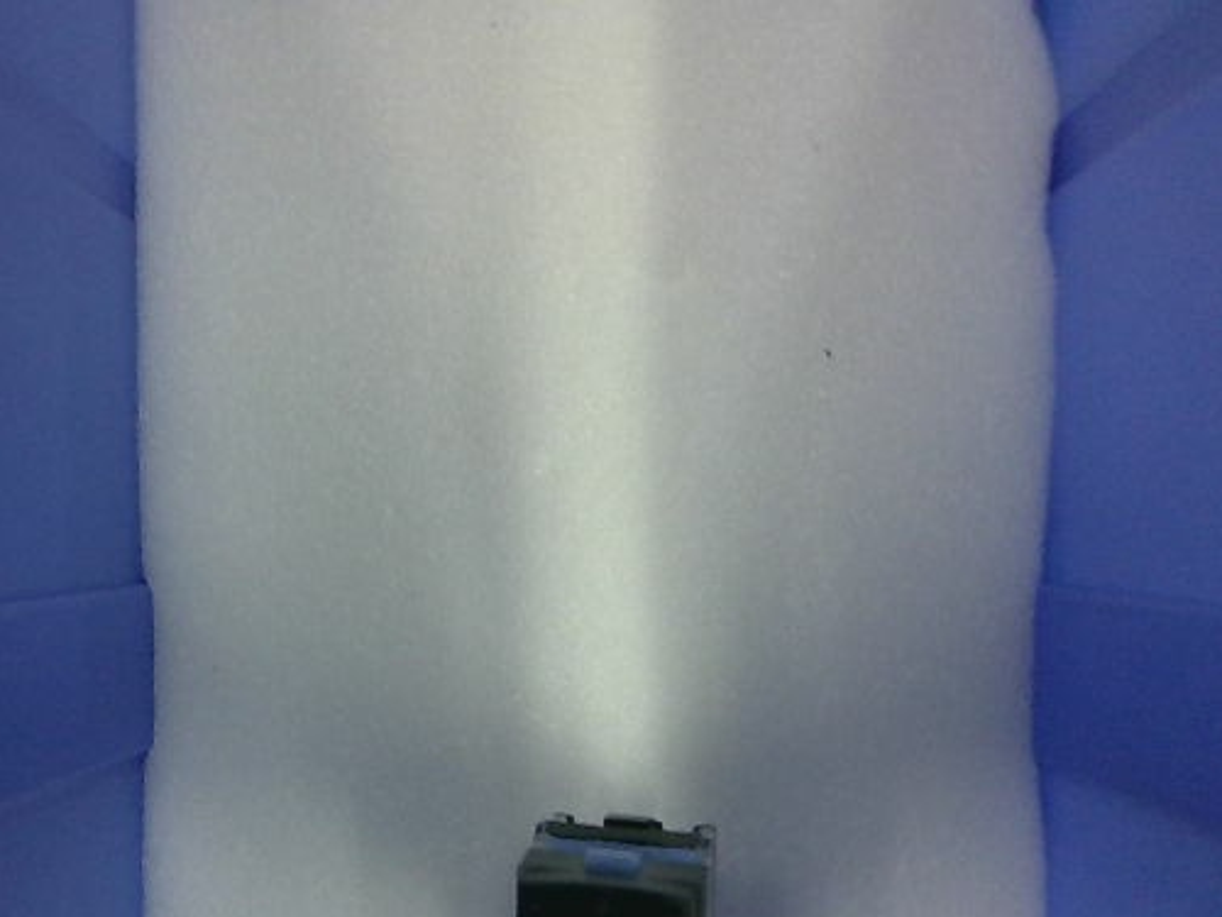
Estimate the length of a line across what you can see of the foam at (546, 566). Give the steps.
Actual size ~ 16.9 cm
Edges: (147, 566), (1035, 566)
Apparent size = 1035 - 147 = 888 px
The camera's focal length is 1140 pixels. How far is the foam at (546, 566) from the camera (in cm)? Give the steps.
Distance from the camera = focal length * actual size / apparent size = 1140 * 16.9 / 888 = 21.7 cm
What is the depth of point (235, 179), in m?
0.220
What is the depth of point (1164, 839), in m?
0.172
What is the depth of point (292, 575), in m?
0.223
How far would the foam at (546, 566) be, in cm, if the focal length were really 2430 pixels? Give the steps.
Distance from the camera = focal length * actual size / apparent size = 2430 * 16.9 / 888 = 46.2 cm
